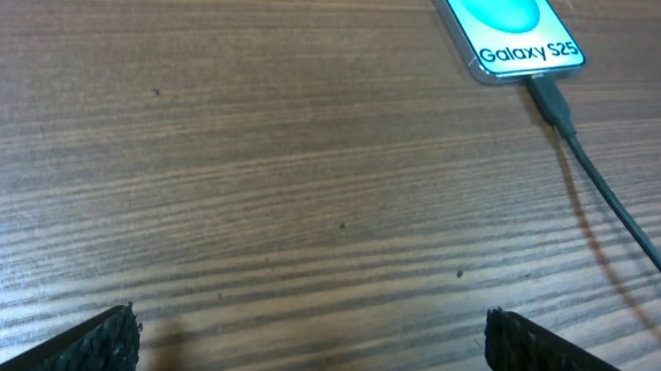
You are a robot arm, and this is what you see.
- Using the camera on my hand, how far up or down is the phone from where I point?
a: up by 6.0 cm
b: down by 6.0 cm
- a
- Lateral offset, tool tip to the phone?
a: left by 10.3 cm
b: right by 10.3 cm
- b
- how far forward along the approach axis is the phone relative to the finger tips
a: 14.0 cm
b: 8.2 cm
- a
